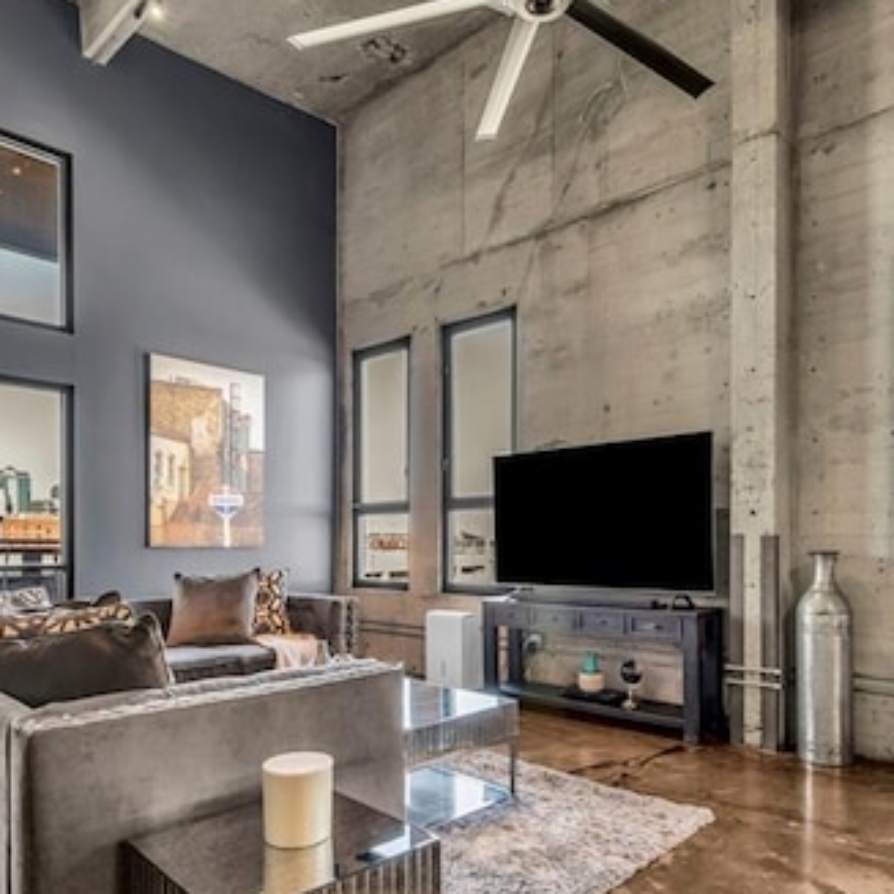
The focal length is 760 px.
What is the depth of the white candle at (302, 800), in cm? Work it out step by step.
Opposite edges: (297, 751), (297, 849)
Physical size ≈ 19.7 cm
Apparent size = 849 - 751 = 98 px
Distance = focal length × physical size / apparent size = 760 × 19.7 / 98 = 152.8 cm
